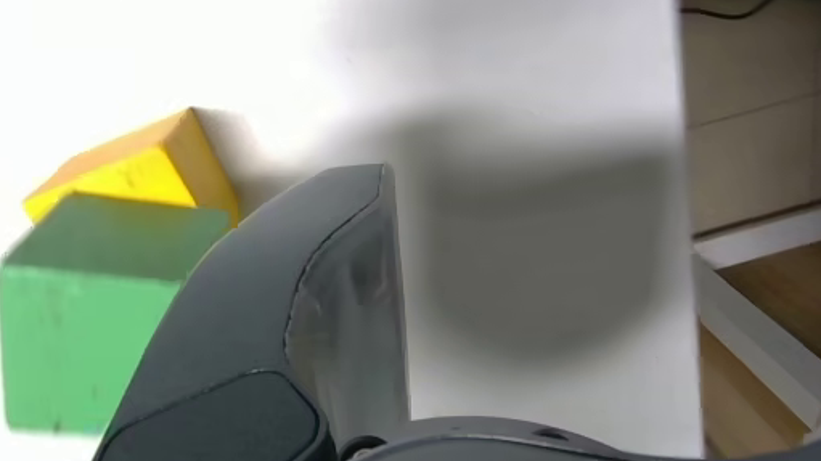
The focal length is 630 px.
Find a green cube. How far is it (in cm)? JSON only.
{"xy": [90, 283], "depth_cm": 12.8}
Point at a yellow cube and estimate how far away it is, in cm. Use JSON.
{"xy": [164, 163], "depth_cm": 15.4}
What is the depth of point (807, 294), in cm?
100.6
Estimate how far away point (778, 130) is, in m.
1.062
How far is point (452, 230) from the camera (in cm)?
21.4
